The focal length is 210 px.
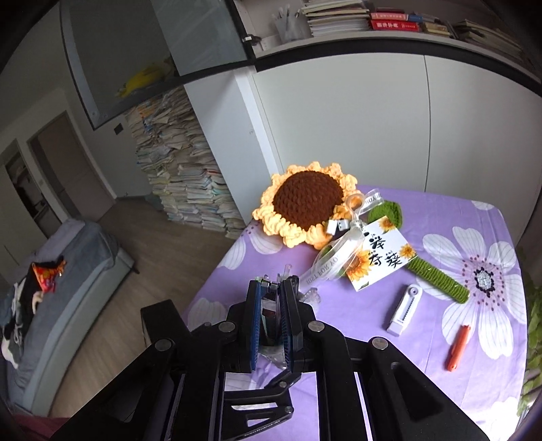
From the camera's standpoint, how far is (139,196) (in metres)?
2.420

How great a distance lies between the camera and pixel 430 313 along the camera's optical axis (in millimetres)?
202

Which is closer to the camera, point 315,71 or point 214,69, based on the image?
point 214,69

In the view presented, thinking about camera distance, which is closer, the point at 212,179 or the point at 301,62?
the point at 301,62

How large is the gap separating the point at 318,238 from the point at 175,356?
0.294m

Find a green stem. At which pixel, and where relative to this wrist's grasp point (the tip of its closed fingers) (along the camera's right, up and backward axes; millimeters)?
(440, 280), offset (235, -30, -80)

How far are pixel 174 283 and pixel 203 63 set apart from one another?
3.643ft

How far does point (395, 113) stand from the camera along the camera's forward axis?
42.3cm

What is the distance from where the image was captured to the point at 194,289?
105.0cm

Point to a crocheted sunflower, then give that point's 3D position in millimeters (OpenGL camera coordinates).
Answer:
(305,200), at (60, 52, -340)

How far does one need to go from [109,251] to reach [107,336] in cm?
56.6

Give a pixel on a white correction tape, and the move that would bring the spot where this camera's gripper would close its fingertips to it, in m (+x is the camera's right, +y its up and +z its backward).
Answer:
(405,310), offset (0.171, -0.063, -0.081)

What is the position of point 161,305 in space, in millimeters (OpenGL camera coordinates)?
(-81, -55, -137)

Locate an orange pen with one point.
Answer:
(457,348)

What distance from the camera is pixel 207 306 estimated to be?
1.055 feet

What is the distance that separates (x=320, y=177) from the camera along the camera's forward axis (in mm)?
360

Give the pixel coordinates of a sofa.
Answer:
[68, 258]

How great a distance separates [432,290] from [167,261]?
4.651 feet

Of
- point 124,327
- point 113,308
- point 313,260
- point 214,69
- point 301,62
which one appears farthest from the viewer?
point 113,308

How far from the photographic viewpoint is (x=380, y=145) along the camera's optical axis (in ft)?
1.686

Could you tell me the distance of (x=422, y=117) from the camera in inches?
15.18

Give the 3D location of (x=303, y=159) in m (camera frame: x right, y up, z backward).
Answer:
(0.117, 0.248, -0.683)
